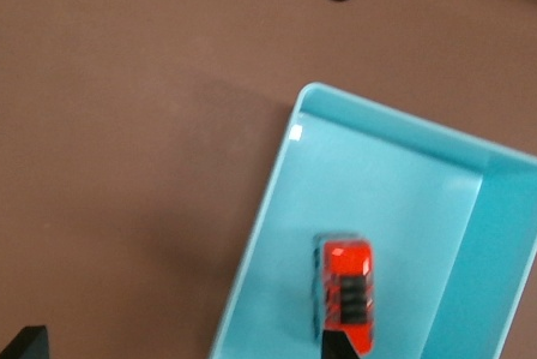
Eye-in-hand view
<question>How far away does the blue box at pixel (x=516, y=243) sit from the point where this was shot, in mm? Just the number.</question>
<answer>426</answer>
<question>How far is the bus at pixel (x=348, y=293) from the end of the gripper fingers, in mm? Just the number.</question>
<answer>317</answer>
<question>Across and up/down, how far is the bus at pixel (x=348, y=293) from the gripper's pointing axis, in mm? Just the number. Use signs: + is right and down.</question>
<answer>+137, +89</answer>
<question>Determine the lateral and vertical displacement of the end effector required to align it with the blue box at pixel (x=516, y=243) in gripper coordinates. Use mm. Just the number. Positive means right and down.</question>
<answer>+287, +36</answer>
